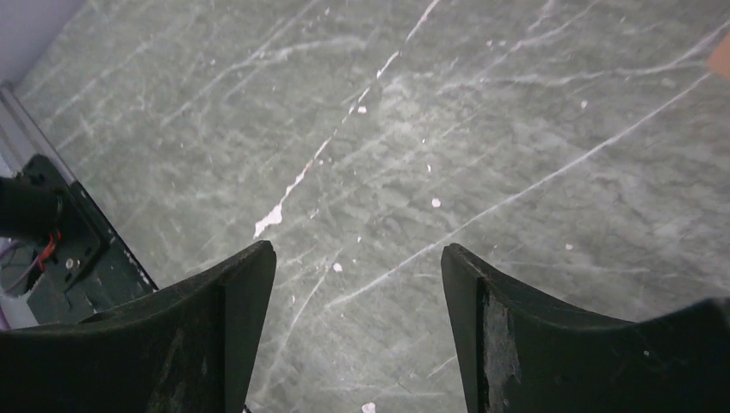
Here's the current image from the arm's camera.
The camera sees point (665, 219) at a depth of 238 mm.
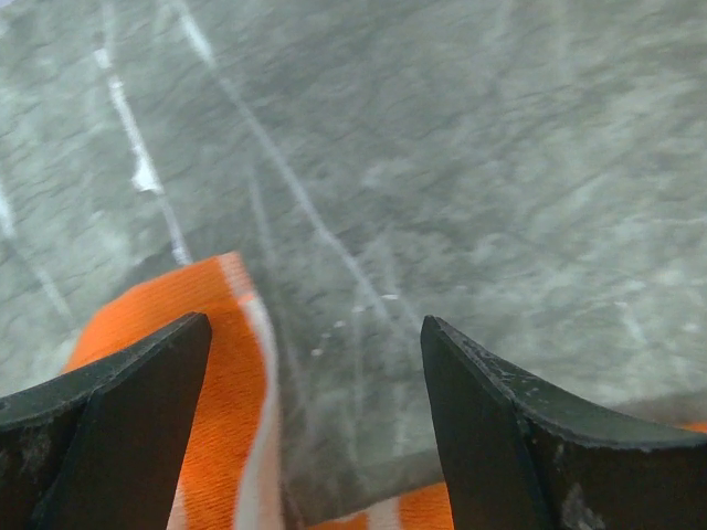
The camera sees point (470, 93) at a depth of 181 mm.
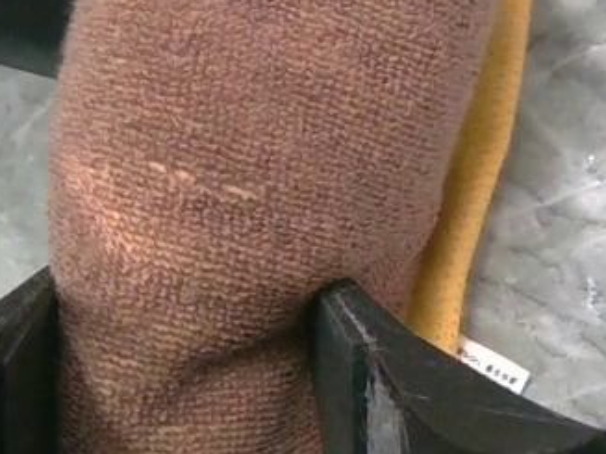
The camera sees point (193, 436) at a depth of 122 mm.
